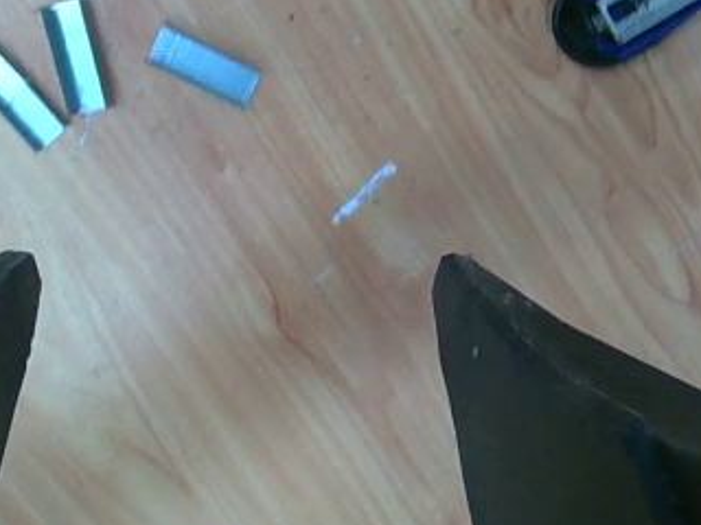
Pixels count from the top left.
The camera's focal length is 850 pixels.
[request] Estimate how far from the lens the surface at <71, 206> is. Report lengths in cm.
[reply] 26.9
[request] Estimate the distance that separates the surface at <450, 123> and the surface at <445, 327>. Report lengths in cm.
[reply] 12.6
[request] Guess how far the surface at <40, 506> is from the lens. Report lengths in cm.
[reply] 30.2
